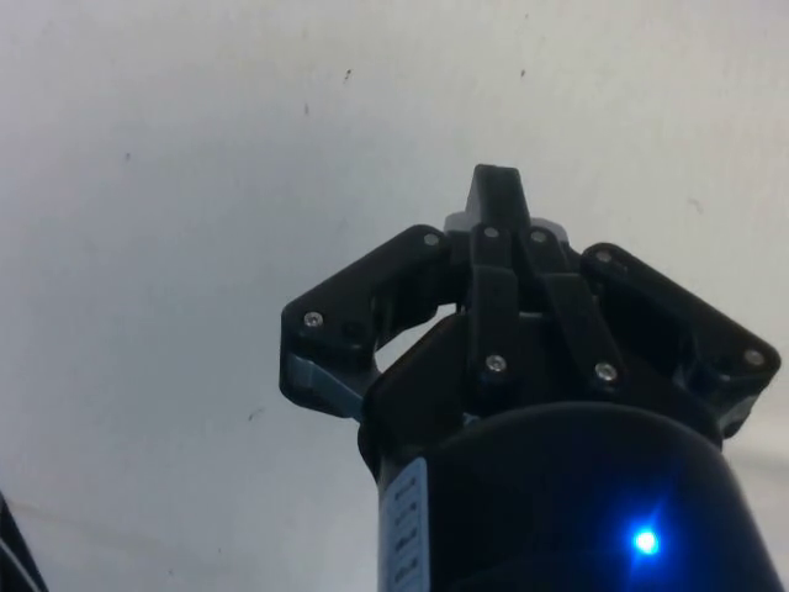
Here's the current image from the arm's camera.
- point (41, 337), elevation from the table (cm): 0.0
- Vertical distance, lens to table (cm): 43.0
